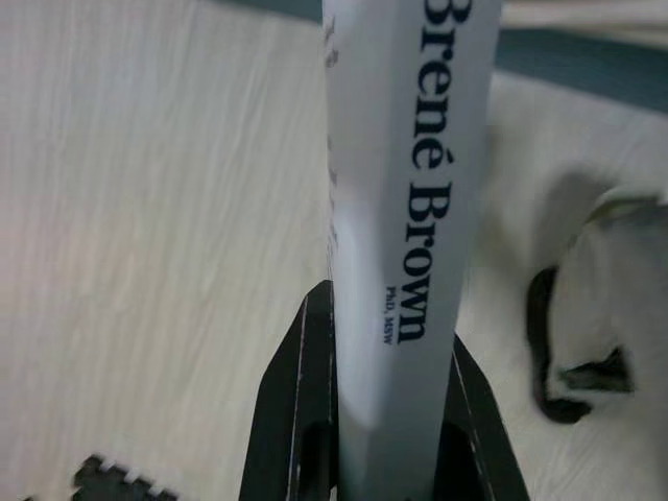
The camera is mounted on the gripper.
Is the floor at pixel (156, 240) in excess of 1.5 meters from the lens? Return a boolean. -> False
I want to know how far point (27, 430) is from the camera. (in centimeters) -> 82.4 centimeters.
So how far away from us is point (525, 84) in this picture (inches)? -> 20.4 inches.
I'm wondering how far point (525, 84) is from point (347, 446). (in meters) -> 0.558 meters.
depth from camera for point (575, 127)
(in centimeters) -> 51.2 centimeters.
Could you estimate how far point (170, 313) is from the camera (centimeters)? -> 67.9 centimeters.
